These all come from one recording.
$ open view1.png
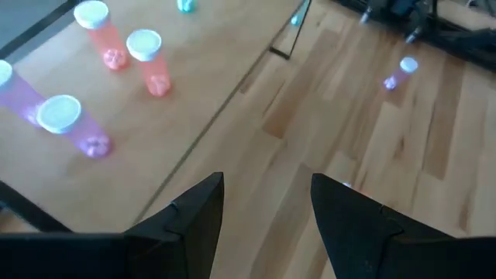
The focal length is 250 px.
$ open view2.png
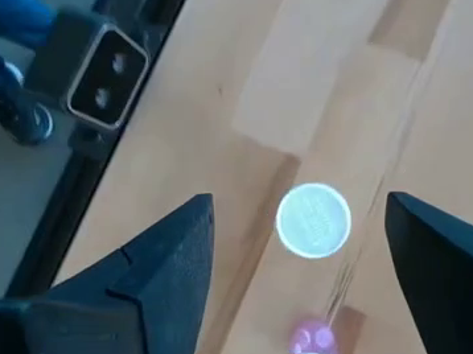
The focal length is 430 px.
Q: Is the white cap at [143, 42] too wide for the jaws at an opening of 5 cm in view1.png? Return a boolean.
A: False
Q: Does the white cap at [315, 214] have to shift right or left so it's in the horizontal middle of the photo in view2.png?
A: Left
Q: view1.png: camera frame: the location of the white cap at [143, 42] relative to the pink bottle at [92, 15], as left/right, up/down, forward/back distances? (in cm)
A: 4.6 cm right, 2.6 cm down, 0.7 cm back
